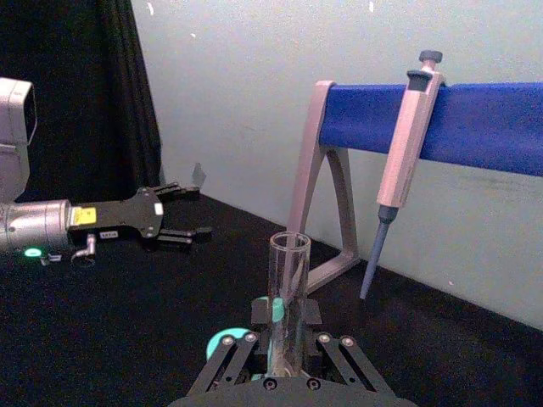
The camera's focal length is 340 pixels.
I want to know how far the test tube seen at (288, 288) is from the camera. 5.4 in
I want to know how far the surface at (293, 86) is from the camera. 22.3 in
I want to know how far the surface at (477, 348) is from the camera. 14.0 in
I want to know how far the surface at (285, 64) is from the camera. 22.2 in
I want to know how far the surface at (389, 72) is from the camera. 17.2 in
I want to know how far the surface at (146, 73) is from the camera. 36.6 in
